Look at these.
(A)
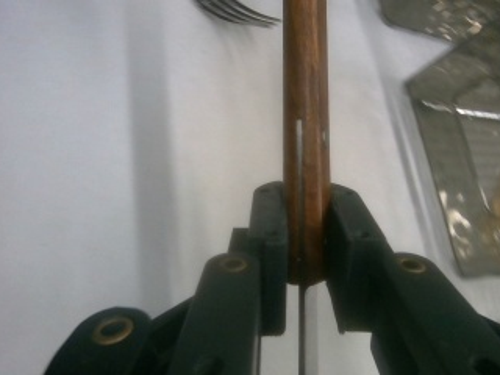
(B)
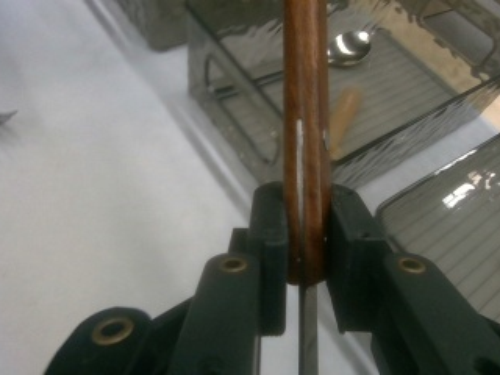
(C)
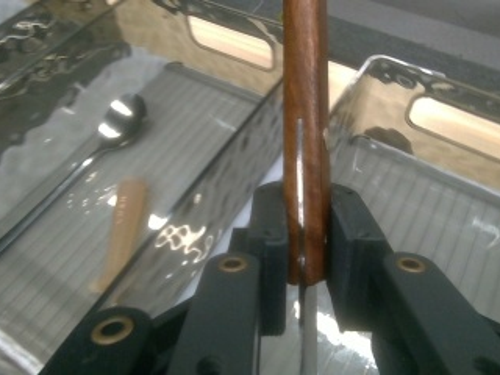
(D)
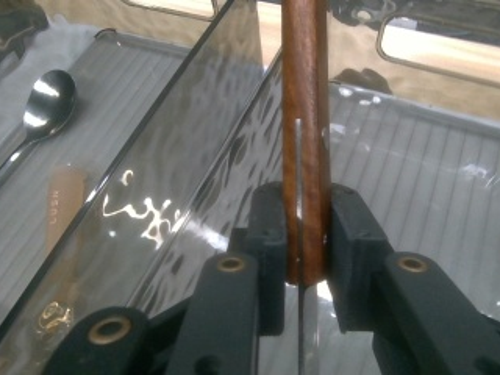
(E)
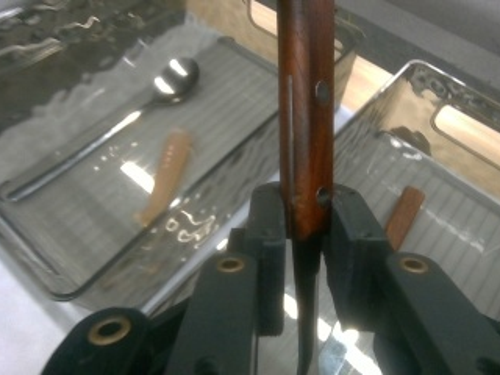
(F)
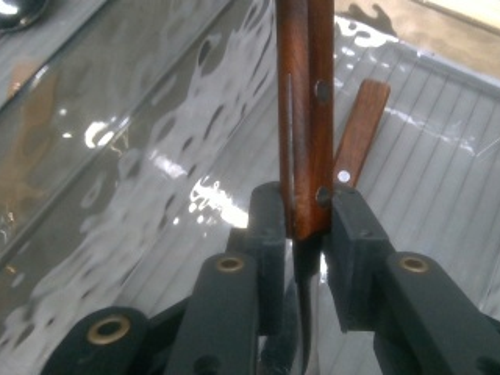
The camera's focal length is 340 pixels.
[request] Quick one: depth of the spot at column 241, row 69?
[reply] 15.6 cm.
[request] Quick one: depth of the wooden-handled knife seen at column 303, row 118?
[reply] 8.3 cm.
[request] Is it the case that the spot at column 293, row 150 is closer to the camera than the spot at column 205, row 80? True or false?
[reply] True.
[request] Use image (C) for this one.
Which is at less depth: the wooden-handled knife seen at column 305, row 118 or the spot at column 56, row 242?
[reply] The wooden-handled knife seen at column 305, row 118.
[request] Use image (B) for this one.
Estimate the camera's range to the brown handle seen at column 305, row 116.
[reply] 9.0 cm.
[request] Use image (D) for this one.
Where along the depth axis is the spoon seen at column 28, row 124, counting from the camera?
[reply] 23.1 cm.
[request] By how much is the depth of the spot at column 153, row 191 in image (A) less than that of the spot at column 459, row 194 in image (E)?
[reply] 11.7 cm.
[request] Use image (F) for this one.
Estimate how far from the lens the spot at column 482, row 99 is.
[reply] 19.0 cm.
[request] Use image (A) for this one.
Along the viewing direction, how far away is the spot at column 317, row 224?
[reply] 8.7 cm.
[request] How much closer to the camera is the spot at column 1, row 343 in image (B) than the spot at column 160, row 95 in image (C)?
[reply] 13.6 cm.
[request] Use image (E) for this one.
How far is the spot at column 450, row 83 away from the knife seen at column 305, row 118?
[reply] 20.1 cm.
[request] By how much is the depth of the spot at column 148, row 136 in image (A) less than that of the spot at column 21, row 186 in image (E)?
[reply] 11.3 cm.
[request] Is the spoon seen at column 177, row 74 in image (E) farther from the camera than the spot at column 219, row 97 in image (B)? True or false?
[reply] True.
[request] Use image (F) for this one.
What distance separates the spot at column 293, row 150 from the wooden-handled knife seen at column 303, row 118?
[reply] 0.9 cm.
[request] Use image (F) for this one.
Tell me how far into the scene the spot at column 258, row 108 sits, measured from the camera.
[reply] 19.1 cm.
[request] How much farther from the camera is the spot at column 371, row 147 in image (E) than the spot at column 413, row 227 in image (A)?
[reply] 7.5 cm.
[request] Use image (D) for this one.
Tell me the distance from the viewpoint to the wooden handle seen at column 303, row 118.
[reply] 9.0 cm.
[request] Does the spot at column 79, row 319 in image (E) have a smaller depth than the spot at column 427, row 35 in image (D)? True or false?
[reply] False.
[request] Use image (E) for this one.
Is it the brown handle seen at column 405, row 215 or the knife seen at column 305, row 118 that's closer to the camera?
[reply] The knife.
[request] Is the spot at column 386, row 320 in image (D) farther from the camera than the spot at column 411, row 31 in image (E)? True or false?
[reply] False.
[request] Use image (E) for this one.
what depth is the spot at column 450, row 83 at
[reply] 22.9 cm.
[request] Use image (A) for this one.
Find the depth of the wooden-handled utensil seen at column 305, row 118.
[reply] 8.9 cm.
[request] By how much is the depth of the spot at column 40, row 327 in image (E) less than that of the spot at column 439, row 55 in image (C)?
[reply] 110.5 cm.
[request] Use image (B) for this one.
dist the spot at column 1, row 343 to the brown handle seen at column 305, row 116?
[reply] 19.1 cm.
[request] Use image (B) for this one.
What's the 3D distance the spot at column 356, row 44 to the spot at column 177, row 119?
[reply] 18.9 cm.
